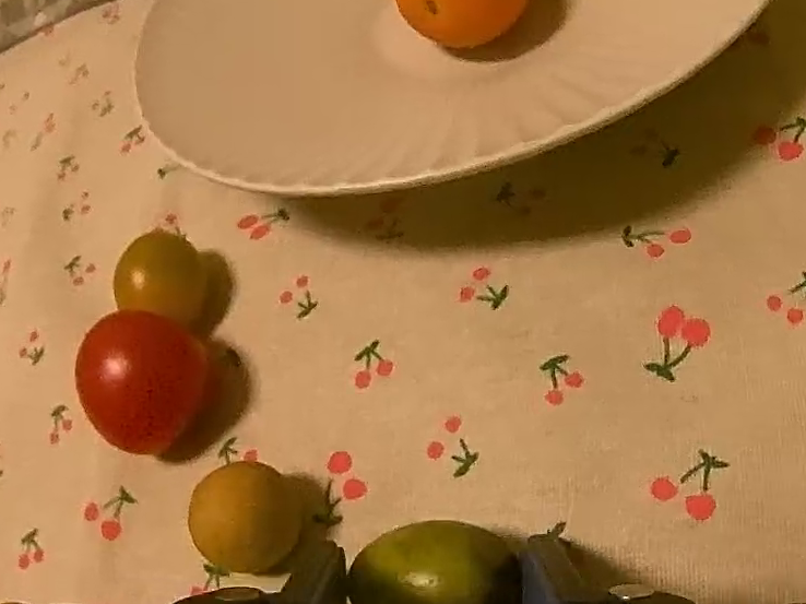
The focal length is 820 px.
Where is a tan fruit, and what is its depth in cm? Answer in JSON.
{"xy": [246, 518], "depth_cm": 17.7}
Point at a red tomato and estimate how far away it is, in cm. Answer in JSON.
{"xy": [142, 381], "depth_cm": 19.8}
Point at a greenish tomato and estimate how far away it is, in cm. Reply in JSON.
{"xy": [158, 275], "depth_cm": 22.1}
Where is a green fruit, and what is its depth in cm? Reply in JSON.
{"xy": [437, 583], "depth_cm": 13.2}
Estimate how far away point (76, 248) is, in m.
0.27
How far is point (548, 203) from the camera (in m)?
0.21
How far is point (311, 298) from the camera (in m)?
0.22
